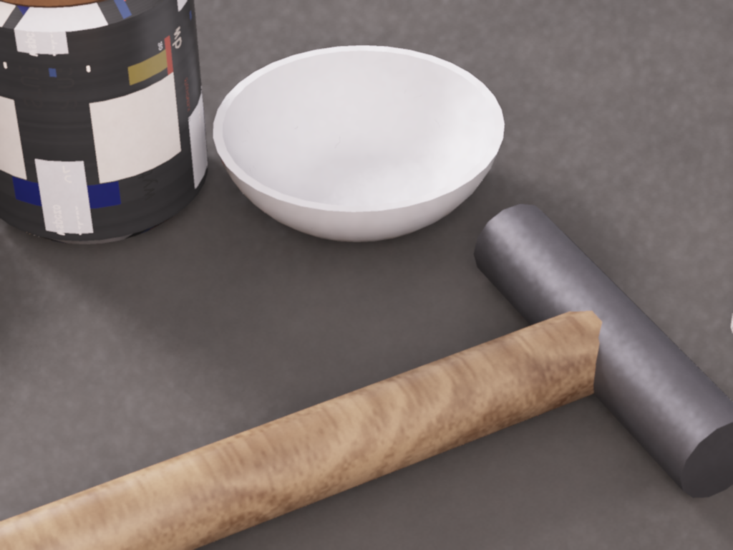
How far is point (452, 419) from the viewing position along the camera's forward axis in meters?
0.512

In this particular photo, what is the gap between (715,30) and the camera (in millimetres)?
700

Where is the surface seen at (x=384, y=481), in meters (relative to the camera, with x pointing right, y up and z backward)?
(0.005, -0.058, -0.520)

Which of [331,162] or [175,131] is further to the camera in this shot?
[331,162]

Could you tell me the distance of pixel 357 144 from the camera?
25.15 inches

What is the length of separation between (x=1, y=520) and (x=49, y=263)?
0.112 meters

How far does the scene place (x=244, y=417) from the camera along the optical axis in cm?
54.1

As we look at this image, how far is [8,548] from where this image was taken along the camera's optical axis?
0.469 meters

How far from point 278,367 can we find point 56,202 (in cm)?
9.3

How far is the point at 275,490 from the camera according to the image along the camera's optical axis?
1.619 feet

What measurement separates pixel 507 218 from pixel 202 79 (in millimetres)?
160

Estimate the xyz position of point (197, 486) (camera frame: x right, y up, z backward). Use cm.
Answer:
(-4.4, -5.5, -48.6)

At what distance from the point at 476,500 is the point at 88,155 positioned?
0.541ft

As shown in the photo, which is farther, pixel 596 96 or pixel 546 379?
pixel 596 96

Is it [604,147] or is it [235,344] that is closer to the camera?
[235,344]

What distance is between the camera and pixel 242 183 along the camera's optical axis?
583 mm

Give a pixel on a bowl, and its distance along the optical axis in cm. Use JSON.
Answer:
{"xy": [358, 140], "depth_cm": 63.9}

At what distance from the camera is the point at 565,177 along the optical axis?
629mm
